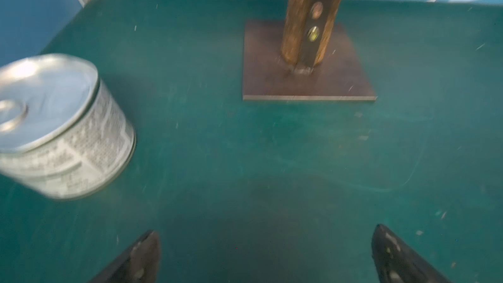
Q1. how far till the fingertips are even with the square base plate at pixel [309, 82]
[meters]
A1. approx. 0.152 m

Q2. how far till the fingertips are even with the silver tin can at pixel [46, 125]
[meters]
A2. approx. 0.045 m

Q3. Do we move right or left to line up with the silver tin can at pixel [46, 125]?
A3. left

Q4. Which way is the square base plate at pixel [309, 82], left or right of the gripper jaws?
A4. right

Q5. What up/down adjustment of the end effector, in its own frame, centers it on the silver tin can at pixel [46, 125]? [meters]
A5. up: 0.026 m

